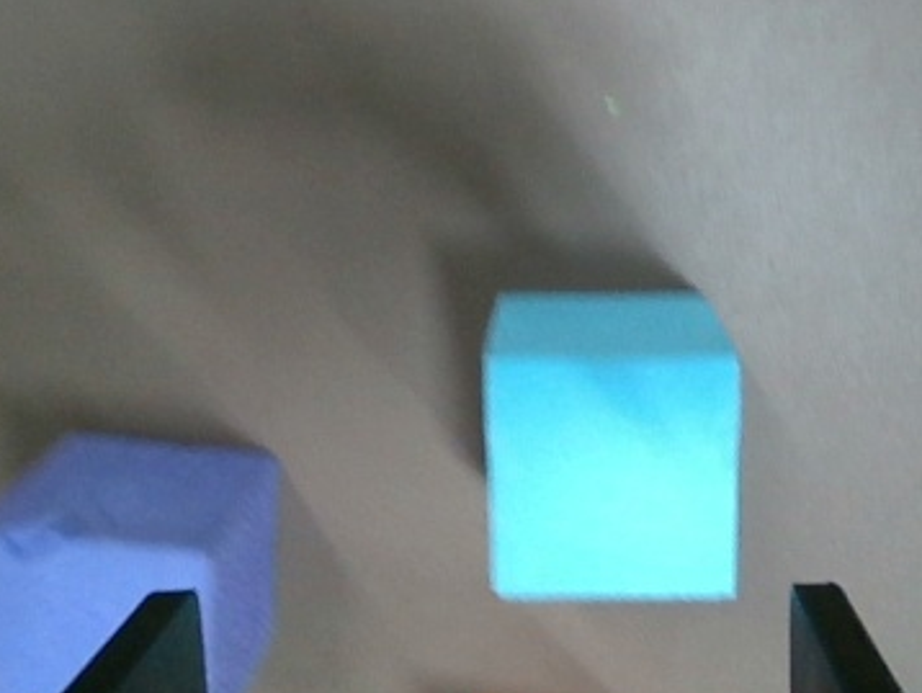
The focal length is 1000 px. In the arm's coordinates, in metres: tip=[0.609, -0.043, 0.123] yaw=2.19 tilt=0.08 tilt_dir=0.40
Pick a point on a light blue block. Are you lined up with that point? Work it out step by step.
Light blue block: at (614, 387)
Going straight down, the gripper lands at: (519, 439)
Gap right in the image ≈ 0.022 m
Gap up in the image ≈ 0.012 m
Image right, in the arm's axes = (cos(yaw), sin(yaw)) = (cos(2.19), sin(2.19)) = (-0.580, 0.814)
Image up, in the arm's axes = (-sin(yaw), cos(yaw)) = (-0.814, -0.580)
Move = gap right × image right + gap up × image up = 0.022 × (-0.580, 0.814) + 0.012 × (-0.814, -0.580) = (-0.023, 0.011) m
Goal = tip + move = (0.609, -0.043) + (-0.023, 0.011) = (0.586, -0.032) m
Distance to move = √((-0.023)² + 0.011²) = 0.025 m
Lined up (within 0.02 m)? 0.025 ≥ 0.02, so no
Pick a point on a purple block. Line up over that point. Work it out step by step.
Purple block: at (114, 521)
Going straight down, the gripper lands at: (519, 439)
Gap right in the image ≈ -0.104 m
Gap up in the image ≈ -0.028 m
Image right, in the arm's axes = (cos(yaw), sin(yaw)) = (cos(2.19), sin(2.19)) = (-0.580, 0.814)
Image up, in the arm's axes = (-sin(yaw), cos(yaw)) = (-0.814, -0.580)
Move = gap right × image right + gap up × image up = -0.104 × (-0.580, 0.814) + (-0.028) × (-0.814, -0.580) = (0.083, -0.068) m
Goal = tip + move = (0.609, -0.043) + (0.083, -0.068) = (0.692, -0.111) m
Distance to move = √(0.083² + (-0.068)²) = 0.107 m
Already lined up (within 0.02 m)? 0.107 ≥ 0.02, so no
